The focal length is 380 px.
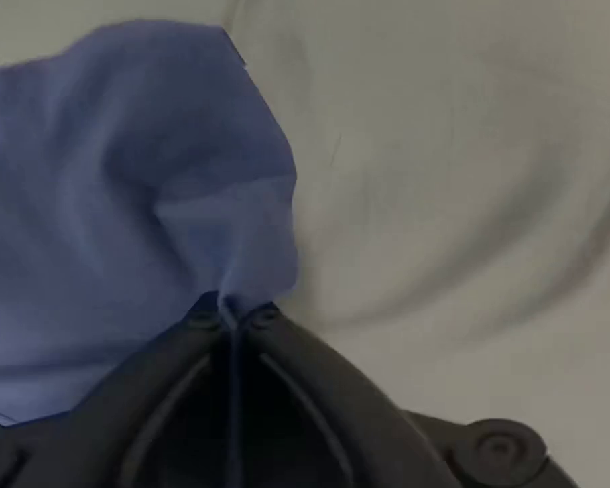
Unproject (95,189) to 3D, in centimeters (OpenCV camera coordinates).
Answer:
(-7.5, -1.7, 12.1)

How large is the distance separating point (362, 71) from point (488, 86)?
0.063 metres

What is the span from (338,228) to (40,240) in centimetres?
11.4

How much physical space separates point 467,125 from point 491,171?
2.2 cm

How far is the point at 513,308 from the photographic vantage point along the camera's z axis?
140 mm

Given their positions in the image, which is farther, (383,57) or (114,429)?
(383,57)

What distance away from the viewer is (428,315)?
137 mm

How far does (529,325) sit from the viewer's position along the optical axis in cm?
14.0

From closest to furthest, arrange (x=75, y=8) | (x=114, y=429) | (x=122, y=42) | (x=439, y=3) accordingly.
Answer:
(x=114, y=429) < (x=122, y=42) < (x=75, y=8) < (x=439, y=3)

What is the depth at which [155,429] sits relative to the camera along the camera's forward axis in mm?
64

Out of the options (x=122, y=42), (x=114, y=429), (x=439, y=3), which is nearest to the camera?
(x=114, y=429)

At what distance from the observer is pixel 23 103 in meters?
0.115

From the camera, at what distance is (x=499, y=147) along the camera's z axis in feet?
0.495

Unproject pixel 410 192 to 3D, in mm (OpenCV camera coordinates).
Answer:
(40, -18, 141)

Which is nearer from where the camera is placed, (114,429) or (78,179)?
(114,429)

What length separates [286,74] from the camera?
0.144m

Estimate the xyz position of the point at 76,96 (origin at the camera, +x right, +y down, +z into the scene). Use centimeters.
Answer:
(-8.6, -5.3, 11.7)

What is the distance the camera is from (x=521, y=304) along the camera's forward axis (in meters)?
0.140

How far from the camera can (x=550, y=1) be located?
7.15 inches

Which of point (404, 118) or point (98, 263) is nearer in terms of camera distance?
point (98, 263)

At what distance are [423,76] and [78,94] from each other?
0.146 meters

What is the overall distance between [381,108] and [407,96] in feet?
0.046

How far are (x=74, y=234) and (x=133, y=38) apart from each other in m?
0.078
